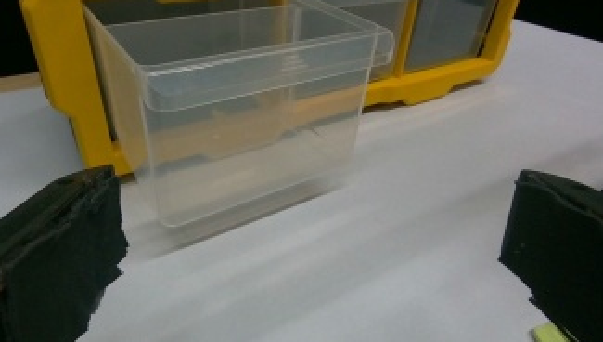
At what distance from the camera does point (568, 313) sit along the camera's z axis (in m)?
0.08

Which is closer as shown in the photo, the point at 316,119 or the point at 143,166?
the point at 143,166

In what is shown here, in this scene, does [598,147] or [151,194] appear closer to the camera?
[151,194]

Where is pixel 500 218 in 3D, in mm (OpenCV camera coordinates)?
(118, 28, 248)

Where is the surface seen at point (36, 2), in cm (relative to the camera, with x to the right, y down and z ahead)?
(-12.0, -7.6, 17.2)

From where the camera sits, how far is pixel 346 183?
0.27m

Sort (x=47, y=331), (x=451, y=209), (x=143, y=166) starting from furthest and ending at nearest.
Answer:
(x=451, y=209) → (x=143, y=166) → (x=47, y=331)

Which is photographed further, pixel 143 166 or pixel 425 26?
pixel 425 26

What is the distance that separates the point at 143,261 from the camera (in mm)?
197

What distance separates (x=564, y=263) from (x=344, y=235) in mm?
153

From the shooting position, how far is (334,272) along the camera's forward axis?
0.20 meters

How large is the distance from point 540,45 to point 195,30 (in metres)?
0.50

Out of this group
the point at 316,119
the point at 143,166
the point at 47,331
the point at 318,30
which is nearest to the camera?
the point at 47,331

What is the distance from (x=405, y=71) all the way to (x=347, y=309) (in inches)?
9.41

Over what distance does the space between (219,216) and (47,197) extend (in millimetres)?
155

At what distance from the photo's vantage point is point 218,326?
0.565 ft

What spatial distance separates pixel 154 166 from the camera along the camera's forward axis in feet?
0.54

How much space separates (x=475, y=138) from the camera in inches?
12.87

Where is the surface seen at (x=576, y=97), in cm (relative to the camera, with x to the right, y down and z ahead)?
(26.8, -7.2, 41.0)

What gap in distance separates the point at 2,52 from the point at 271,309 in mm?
1614

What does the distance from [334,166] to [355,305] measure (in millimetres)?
81

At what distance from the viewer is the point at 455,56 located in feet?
1.29

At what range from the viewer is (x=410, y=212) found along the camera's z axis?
24.6 centimetres
